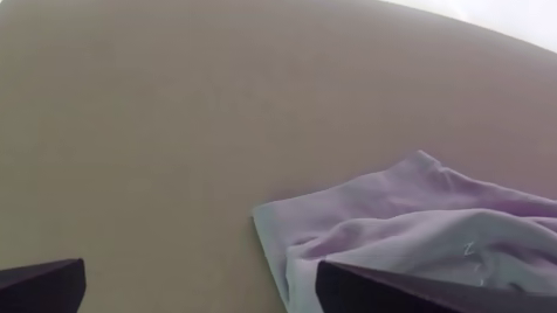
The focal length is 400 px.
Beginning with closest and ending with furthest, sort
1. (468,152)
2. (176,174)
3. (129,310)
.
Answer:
(129,310) → (176,174) → (468,152)

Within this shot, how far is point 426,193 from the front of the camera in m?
0.326

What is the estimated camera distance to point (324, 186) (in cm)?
32.6

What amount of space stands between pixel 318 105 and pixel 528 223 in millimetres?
211

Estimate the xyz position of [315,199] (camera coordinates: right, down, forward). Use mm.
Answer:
(29, 33, 312)

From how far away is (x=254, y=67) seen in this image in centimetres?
38.3

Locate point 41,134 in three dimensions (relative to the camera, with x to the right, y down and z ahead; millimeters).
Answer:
(-201, -20, 303)

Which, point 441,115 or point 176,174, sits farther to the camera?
point 441,115

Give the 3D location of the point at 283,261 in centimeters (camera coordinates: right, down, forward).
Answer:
(0.5, 7.4, 28.1)

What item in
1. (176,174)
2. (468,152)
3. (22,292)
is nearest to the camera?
(22,292)

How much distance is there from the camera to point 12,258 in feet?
0.797

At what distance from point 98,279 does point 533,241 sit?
324 mm

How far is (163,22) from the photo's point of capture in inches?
15.74

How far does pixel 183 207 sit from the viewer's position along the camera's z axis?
0.962ft

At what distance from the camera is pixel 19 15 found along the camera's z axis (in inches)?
14.97

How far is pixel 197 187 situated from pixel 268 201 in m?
0.056

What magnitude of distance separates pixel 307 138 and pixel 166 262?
158mm

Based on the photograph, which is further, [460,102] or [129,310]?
[460,102]

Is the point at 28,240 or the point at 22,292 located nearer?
the point at 22,292

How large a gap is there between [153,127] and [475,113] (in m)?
0.336

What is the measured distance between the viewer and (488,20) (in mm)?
745

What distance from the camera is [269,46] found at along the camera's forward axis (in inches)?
15.87

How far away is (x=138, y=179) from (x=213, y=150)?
6.5 cm
